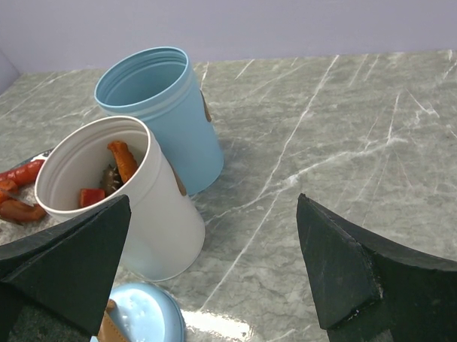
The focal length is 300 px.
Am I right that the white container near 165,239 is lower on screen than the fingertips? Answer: Yes.
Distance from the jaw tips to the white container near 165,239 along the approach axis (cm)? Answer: Approx. 4.6 cm.
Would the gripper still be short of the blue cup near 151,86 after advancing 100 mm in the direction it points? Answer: Yes.
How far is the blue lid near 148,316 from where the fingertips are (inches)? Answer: Approx. 7.6 in.
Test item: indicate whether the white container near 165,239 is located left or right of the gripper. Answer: Left.
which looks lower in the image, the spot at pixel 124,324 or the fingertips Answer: The spot at pixel 124,324.
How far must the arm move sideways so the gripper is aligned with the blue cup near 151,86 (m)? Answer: Left 0.085 m.
